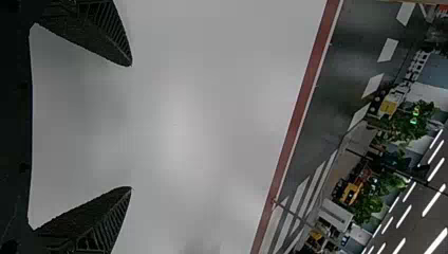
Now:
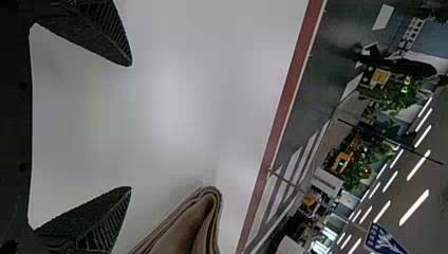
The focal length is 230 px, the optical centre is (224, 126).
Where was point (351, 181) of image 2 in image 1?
[361, 214]
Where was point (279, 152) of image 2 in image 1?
[285, 182]
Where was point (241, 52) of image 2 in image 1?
[245, 95]
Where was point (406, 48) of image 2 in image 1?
[412, 79]
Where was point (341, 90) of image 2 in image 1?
[349, 120]
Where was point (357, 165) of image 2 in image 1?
[367, 197]
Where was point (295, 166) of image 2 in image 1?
[301, 197]
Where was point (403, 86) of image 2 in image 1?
[411, 117]
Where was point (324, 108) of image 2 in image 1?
[332, 138]
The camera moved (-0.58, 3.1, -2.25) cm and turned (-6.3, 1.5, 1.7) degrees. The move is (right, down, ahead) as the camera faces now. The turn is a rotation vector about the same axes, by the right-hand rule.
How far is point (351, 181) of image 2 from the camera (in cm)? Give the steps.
Same point in image 1: (361, 214)
Lens distortion: small
With the camera's turn undone = (361, 214) rotated by (6.3, -1.5, -1.7) degrees = (351, 181)
Disparity in x = 351 - 351 = 0 px, too small to triangulate
Depth: about 914.8 cm
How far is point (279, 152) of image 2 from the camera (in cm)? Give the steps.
Same point in image 1: (285, 182)
Lens distortion: small
With the camera's turn undone = (285, 182) rotated by (6.3, -1.5, -1.7) degrees = (279, 154)
Disparity in y = 154 - 152 = 2 px, too small to triangulate
Depth: about 377.7 cm
